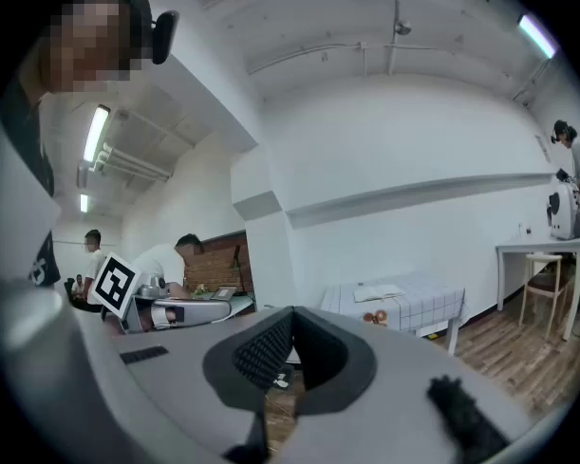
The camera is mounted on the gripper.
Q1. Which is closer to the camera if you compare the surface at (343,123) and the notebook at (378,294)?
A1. Comparing the surface at (343,123) and the notebook at (378,294), the smaller distance from the camera belongs to the notebook at (378,294).

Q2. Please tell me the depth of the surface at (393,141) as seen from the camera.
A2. The z-distance from the camera to the surface at (393,141) is 983 mm.

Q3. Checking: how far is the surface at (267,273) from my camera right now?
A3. In camera coordinates, the surface at (267,273) has a depth of 1196 mm.

